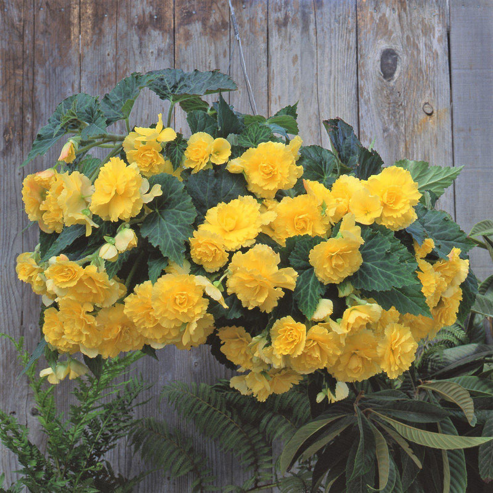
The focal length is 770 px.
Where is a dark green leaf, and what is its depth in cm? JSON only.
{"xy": [169, 218], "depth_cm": 91.6}
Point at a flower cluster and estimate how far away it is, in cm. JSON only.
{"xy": [238, 254], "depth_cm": 86.8}
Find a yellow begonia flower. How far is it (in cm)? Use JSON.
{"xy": [236, 222], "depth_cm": 90.7}
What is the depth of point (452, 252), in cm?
97.0
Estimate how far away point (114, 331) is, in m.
0.919
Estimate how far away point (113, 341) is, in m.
0.933
